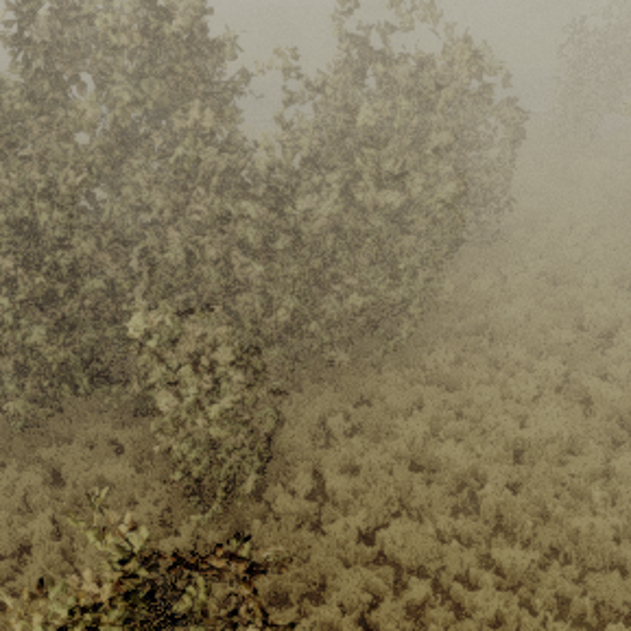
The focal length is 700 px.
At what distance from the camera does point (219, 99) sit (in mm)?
11608

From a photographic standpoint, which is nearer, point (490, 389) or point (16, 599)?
point (16, 599)

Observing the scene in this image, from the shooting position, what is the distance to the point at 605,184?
62.9ft

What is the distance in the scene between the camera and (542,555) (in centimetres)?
856

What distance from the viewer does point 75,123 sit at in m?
10.5

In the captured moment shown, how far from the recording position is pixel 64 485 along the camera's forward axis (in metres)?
11.0

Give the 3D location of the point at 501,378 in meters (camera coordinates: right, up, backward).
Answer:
(3.21, -1.15, -11.98)

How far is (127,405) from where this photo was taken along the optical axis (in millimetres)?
12037

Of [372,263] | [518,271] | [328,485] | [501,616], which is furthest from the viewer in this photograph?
[518,271]

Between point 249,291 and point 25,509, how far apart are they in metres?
4.89

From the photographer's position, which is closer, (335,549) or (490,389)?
(335,549)

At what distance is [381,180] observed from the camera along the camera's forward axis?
37.7 feet

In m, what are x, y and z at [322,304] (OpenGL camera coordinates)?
(0.12, 0.11, -12.39)

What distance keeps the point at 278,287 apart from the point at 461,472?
13.7ft

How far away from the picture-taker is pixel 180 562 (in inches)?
126

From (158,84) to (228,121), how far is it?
6.38 ft

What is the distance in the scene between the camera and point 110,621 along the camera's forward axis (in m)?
4.13

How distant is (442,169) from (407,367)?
137 inches

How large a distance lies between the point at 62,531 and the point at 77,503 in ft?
2.47

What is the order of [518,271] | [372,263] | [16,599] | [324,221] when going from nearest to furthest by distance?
[16,599] → [324,221] → [372,263] → [518,271]

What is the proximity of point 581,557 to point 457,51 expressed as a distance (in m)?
7.85

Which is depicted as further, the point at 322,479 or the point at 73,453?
the point at 73,453

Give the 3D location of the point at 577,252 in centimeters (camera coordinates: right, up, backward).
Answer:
(568, 126, -1545)
